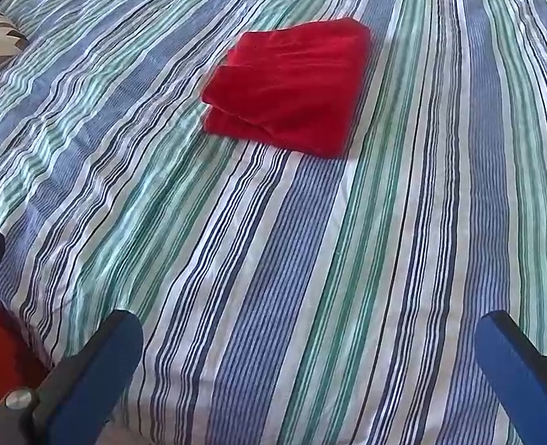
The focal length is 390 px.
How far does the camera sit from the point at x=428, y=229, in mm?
408 mm.

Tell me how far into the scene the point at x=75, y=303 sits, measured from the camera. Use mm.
384 mm.

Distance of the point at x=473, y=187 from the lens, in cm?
43.3 cm.

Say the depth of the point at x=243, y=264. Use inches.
15.7 in.

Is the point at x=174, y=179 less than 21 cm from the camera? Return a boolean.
False

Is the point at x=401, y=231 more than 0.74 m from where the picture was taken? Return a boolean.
False

